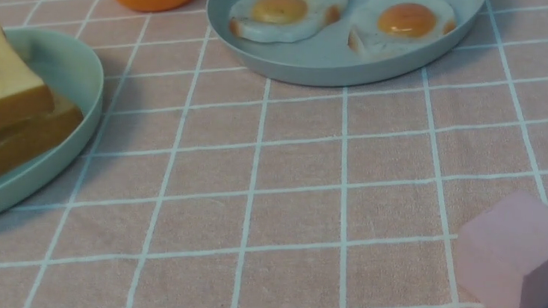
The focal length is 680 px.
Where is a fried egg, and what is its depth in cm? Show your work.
Location: (279, 13)
Endpoints: (230, 14), (344, 10)
Size in pixels = sqrt((344 - 230)^2 + (14 - 10)^2) = 114 px
True size: about 7.7 cm
Distance from the camera = focal length * true size / size in pixels = 680 * 7.7 / 114 = 45.9 cm
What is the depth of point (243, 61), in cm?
42.2
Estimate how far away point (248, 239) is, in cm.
32.3
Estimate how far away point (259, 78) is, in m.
0.421
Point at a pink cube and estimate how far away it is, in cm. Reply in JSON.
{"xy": [518, 245], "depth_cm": 25.5}
